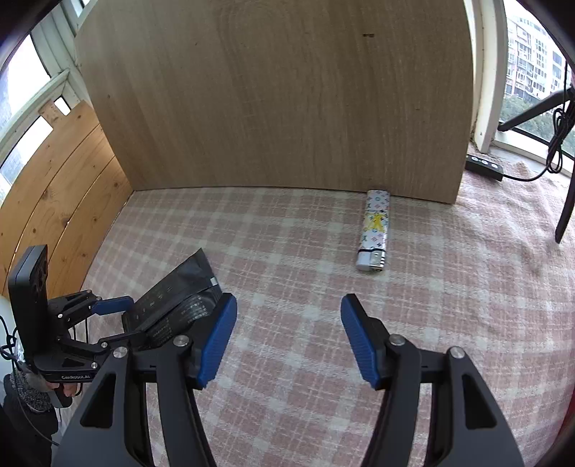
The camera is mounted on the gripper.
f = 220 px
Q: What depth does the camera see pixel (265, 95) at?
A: 16.9 cm.
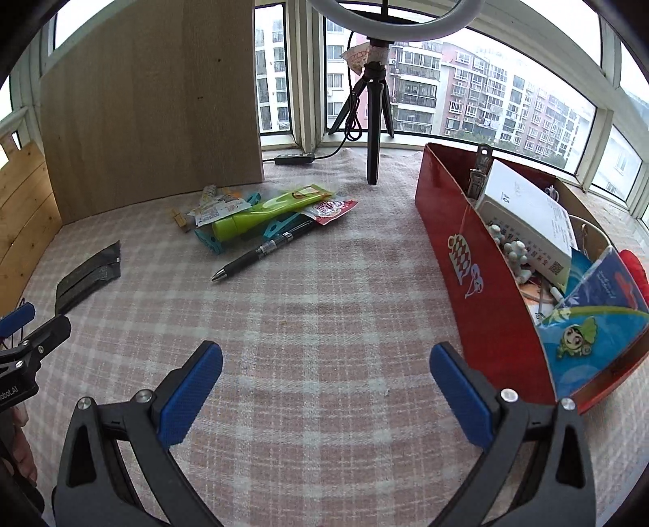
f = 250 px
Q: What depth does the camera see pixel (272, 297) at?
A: 22.0 cm.
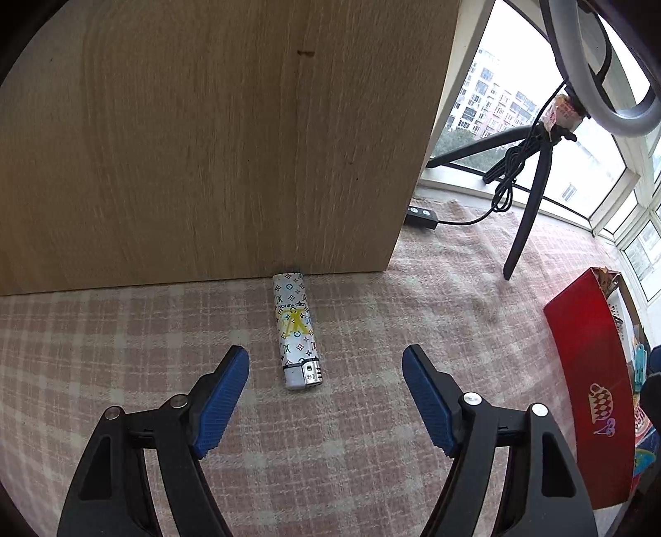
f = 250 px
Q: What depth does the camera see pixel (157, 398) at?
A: 12.2 cm.
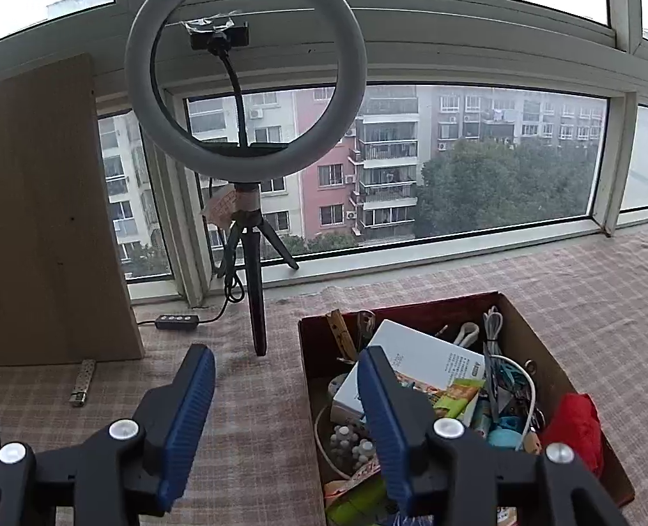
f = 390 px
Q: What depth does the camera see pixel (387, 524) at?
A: 22.3 cm.
